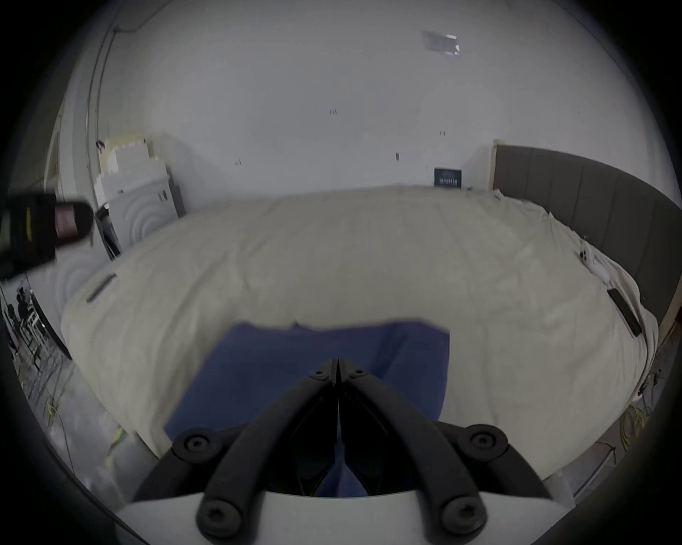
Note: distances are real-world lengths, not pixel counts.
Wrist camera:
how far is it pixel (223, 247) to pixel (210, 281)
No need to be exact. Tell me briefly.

130 millimetres or so.

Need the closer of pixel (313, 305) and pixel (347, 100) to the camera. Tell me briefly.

Pixel (313, 305), by the look of it.

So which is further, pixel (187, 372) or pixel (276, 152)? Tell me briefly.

Pixel (276, 152) is further away.

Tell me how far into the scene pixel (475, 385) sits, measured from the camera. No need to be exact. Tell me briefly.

About 148 millimetres from the camera.

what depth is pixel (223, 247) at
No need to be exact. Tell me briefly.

The depth is 405 millimetres.

